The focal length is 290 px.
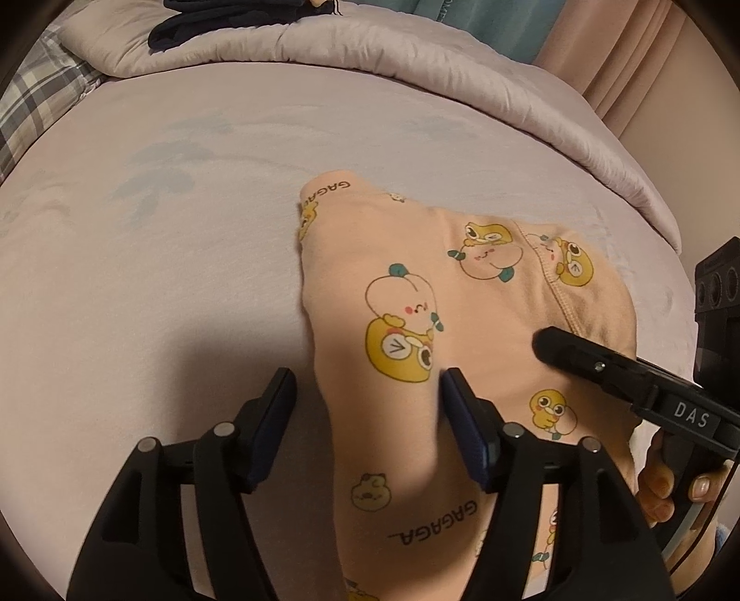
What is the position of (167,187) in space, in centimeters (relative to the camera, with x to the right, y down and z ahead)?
(-12.2, -6.9, 13.2)

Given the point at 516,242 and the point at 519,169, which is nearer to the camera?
the point at 516,242

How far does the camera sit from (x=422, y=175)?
181 mm

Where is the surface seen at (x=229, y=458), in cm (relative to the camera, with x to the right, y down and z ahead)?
(-3.8, 4.4, 6.2)

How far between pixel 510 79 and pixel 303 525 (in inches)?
21.07

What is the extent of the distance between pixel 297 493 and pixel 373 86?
14.45 inches

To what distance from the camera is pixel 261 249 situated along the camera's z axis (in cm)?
13.2

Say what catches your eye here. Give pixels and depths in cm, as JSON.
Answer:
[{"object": "pajamas", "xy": [463, 301], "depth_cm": 13.3}, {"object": "bed", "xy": [139, 278], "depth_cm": 11.0}]

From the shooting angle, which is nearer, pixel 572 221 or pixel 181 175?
pixel 181 175

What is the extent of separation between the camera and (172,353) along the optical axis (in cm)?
10.1

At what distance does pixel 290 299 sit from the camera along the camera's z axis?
125 mm

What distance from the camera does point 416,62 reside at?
25.8 cm

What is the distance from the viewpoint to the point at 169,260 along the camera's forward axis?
118 millimetres

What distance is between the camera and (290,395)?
102mm

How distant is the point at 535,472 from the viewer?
2.07 inches

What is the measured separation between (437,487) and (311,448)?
5.3cm

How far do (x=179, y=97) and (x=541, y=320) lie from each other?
360mm

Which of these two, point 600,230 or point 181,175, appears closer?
point 181,175
